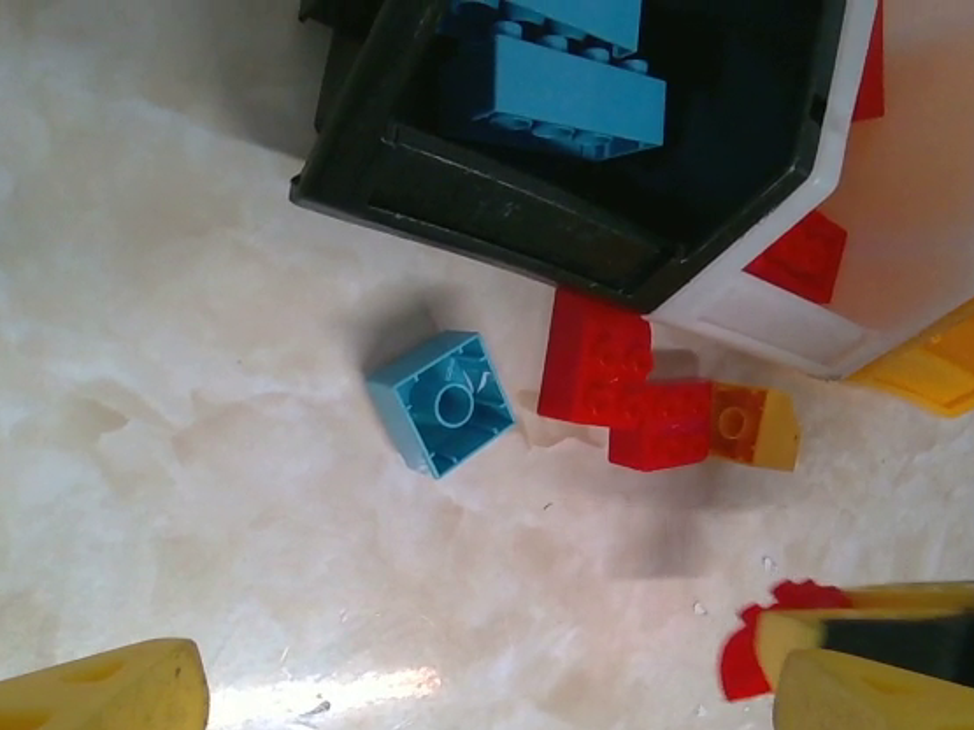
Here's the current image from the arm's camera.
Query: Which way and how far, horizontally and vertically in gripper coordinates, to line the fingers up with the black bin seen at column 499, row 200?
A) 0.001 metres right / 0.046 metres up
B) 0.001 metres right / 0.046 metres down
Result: A
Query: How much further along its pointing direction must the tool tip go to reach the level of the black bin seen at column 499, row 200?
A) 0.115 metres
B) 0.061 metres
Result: A
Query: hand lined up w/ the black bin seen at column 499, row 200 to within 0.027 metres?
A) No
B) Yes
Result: A
